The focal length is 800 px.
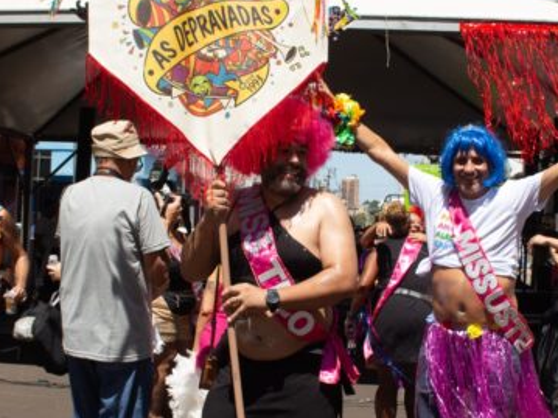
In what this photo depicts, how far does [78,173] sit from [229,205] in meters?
6.92

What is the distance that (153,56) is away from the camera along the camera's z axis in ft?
10.3

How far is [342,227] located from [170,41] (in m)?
1.01

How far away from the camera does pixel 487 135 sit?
3.40m

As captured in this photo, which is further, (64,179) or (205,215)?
(64,179)

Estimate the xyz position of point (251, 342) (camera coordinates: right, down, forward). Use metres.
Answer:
(-0.10, 0.48, 2.86)

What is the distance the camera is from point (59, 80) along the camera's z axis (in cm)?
1086

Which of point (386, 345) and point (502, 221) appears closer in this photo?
point (502, 221)

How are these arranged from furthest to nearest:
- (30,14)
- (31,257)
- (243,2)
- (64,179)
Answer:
(64,179)
(31,257)
(30,14)
(243,2)

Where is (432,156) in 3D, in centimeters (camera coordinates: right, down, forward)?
(288, -99, 1476)

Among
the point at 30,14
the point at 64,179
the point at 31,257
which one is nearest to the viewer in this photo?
the point at 30,14

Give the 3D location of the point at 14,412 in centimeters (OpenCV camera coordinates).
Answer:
(-204, 158, 627)

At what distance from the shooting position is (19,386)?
726 centimetres

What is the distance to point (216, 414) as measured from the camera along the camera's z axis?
9.33 ft

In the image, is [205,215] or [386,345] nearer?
[205,215]

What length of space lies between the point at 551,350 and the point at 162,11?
3.52 m

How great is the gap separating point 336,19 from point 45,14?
3.65 metres

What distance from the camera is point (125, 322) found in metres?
3.33

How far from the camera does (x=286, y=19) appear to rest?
3112mm

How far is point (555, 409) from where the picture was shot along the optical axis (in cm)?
516

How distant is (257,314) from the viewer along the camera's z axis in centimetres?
277

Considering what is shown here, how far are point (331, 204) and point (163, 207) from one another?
2.19m

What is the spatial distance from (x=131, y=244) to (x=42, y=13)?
3.92 meters
